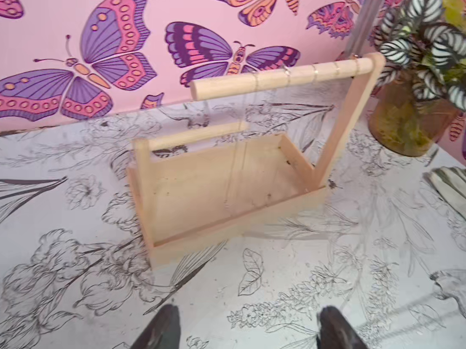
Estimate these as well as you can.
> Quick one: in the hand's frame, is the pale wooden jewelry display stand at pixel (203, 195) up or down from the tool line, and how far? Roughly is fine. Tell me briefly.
Move 17 centimetres down.
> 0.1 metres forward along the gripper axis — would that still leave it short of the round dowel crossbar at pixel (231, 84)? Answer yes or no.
yes
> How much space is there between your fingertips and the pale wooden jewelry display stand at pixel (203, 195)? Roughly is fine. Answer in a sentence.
Right now, the pale wooden jewelry display stand at pixel (203, 195) is 38 centimetres from the gripper tips.
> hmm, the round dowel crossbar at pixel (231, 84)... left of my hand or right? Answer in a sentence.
To grasp the round dowel crossbar at pixel (231, 84), the jaws have to slide left.
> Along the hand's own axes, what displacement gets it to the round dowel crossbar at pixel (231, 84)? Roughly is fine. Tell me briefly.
You'd move 2 centimetres left, 3 centimetres up and 20 centimetres forward.
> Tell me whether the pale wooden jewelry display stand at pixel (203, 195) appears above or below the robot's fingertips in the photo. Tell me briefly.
The pale wooden jewelry display stand at pixel (203, 195) appears above the robot's fingertips in the photo.
